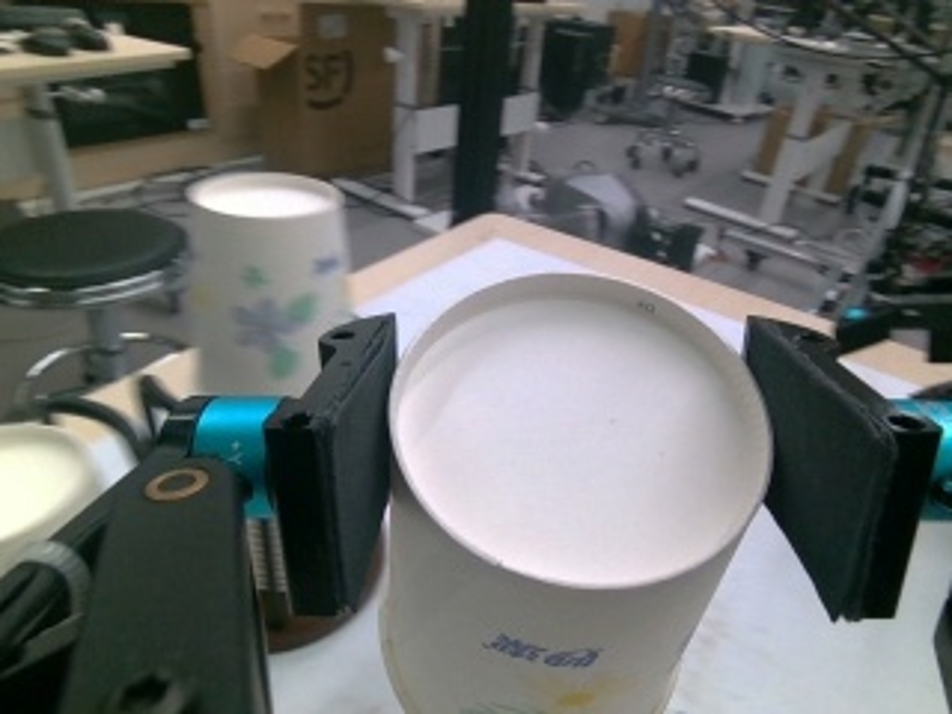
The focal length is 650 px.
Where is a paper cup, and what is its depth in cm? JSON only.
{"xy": [269, 215], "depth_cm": 22.5}
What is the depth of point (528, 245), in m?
0.754
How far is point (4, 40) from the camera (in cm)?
129.0
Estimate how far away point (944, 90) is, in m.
1.420
